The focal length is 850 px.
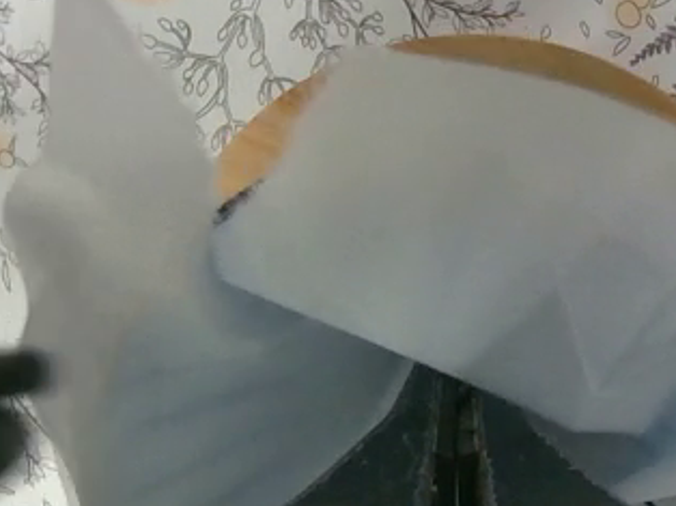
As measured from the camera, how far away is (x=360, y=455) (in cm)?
9.6

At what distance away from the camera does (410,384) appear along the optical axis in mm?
123

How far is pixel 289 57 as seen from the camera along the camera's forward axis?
29.0 centimetres

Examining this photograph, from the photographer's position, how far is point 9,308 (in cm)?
32.9
